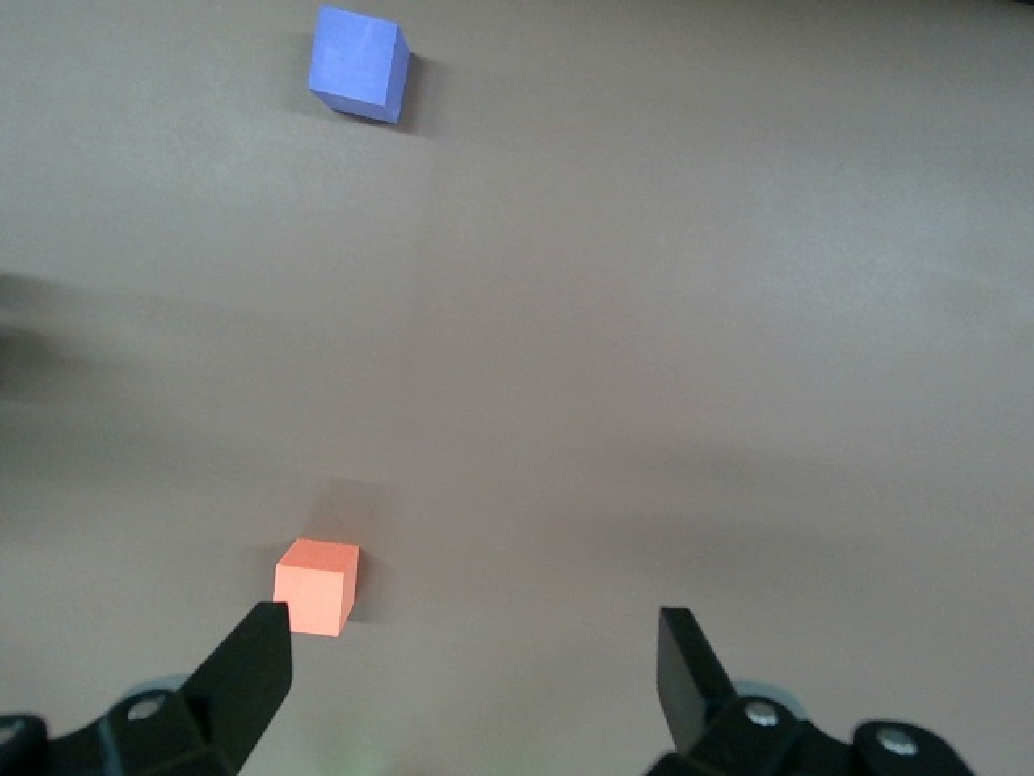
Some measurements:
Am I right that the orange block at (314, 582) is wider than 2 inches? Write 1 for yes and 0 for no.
1
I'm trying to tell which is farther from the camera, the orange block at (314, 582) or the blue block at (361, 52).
the orange block
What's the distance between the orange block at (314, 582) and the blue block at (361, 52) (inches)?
17.2 inches
